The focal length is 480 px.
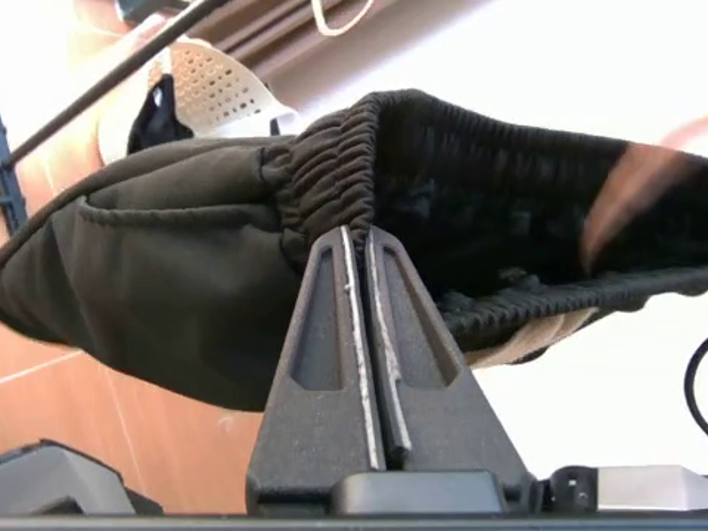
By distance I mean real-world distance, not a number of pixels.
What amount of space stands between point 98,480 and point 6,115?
811mm

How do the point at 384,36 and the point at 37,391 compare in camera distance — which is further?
the point at 384,36

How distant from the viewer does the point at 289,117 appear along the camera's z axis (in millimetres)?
1307

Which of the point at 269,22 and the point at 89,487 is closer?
the point at 89,487

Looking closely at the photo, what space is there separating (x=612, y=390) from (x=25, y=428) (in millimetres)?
1382

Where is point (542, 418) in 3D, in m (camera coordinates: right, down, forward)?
(0.522, 0.426, 1.370)

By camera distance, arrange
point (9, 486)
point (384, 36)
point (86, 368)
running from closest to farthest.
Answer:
point (9, 486), point (86, 368), point (384, 36)

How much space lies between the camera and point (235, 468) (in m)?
1.353

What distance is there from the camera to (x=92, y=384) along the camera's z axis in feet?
3.453

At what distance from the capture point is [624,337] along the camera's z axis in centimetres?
126.4

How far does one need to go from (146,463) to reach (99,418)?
17.7 centimetres

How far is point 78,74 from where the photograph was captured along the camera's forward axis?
1182mm

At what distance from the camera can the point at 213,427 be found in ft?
4.312

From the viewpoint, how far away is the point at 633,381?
125.9 cm

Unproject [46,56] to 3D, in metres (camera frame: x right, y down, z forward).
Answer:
(-0.755, -0.514, 1.118)

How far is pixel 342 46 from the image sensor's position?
4.913 ft

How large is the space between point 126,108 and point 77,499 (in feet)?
2.708

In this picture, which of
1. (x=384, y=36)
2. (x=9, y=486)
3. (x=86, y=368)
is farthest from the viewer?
(x=384, y=36)

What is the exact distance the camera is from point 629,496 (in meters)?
0.496

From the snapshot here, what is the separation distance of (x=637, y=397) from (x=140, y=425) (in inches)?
49.06

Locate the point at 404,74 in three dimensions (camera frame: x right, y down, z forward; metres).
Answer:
(0.148, -0.563, 1.423)

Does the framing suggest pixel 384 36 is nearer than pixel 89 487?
No

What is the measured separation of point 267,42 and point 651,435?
151.7cm
